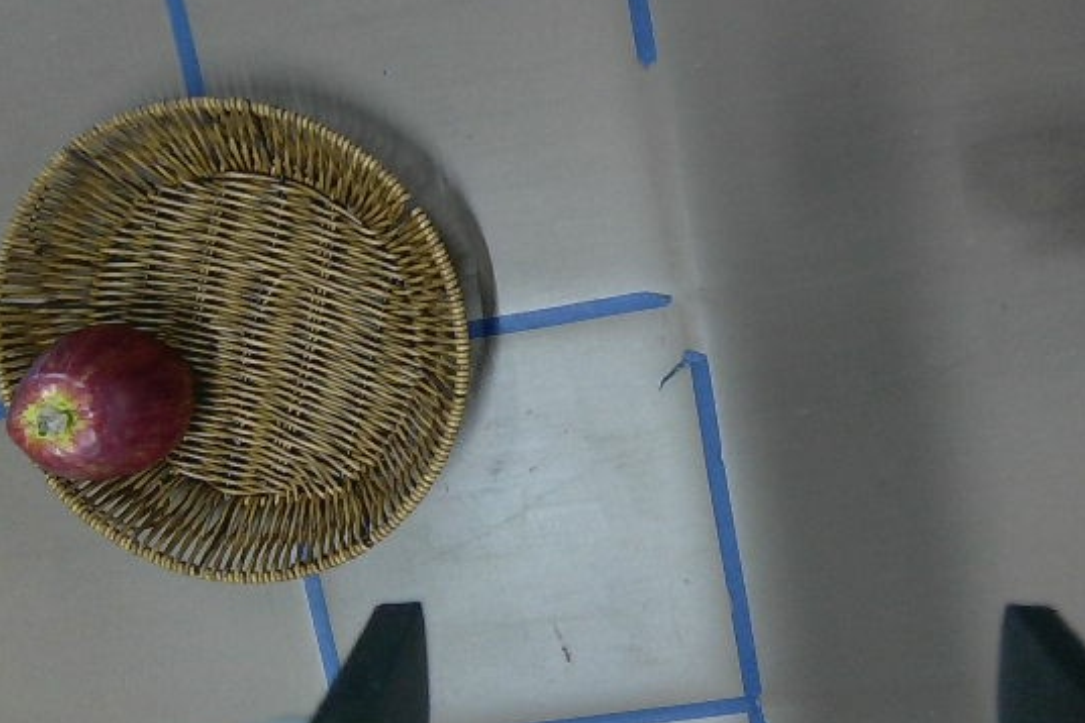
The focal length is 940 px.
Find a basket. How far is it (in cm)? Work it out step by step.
Pixel: (227, 227)
Endpoints: (231, 99), (231, 580)
Size in the image = 580 - 99 = 481 px
Physical size ~ 24.6 cm
Depth = focal length * physical size / size in the image = 940 * 24.6 / 481 = 48.1 cm
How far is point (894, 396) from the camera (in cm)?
49.4
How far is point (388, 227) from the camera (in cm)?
47.3
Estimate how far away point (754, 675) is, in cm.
52.3
